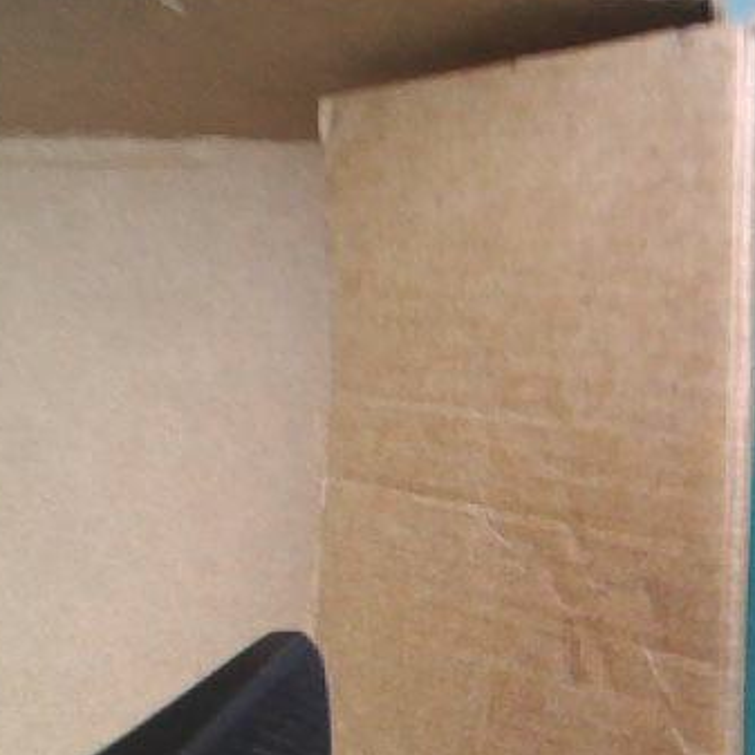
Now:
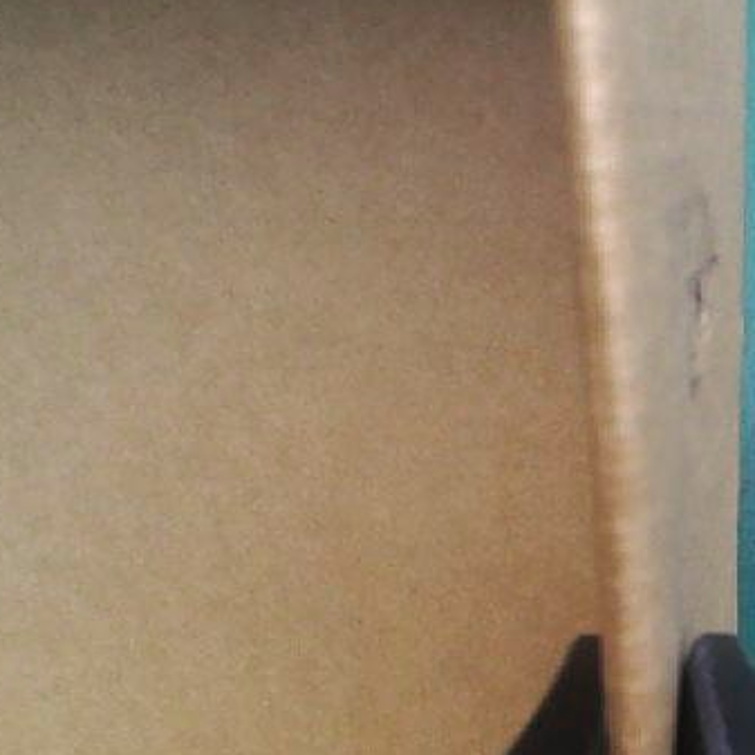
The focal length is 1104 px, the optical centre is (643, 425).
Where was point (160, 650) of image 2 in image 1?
out of view
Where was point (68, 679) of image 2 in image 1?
out of view
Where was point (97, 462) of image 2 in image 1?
out of view
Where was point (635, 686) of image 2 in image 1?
moved
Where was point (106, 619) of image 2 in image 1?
out of view
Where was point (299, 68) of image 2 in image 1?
out of view
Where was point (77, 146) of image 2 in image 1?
out of view
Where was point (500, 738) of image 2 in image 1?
out of view
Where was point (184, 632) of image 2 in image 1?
out of view
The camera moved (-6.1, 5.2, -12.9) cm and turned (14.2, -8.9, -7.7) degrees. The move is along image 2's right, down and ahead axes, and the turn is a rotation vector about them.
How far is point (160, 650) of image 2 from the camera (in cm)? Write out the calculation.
Match in image 1: out of view, so can't triangulate
Depth by eye ≈ 20.6 cm
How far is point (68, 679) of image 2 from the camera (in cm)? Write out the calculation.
Match in image 1: out of view, so can't triangulate
Depth by eye ≈ 21.1 cm
